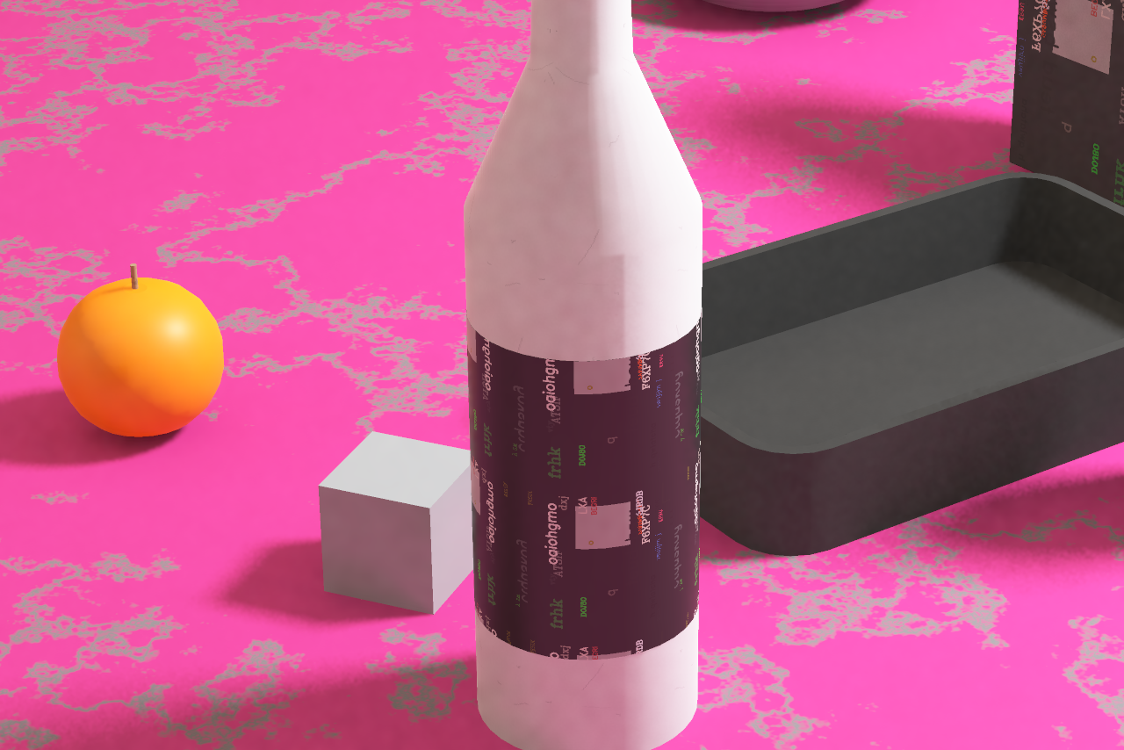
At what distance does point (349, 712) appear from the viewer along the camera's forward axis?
3.499 feet

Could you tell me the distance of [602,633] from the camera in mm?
1016

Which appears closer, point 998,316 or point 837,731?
point 837,731

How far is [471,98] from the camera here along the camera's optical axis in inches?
61.43

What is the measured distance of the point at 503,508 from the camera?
100.7 centimetres

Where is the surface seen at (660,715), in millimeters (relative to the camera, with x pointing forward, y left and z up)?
(1041, -33, -114)

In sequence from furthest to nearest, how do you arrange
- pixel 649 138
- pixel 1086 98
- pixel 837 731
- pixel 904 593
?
pixel 1086 98 → pixel 904 593 → pixel 837 731 → pixel 649 138

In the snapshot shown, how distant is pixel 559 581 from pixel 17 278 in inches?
17.94

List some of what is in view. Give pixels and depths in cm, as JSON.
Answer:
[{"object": "cube", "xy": [398, 522], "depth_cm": 111.1}]

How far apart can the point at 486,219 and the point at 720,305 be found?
1.099ft

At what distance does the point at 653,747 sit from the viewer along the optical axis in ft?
3.428

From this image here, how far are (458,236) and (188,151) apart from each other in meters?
0.168

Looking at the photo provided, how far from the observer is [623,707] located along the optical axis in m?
1.031

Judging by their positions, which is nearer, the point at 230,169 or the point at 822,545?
the point at 822,545

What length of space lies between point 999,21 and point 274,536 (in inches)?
24.98

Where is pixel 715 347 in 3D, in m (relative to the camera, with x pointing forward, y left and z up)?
(1.298, -0.064, 0.012)

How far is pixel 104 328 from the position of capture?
1212 mm

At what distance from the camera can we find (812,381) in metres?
1.275
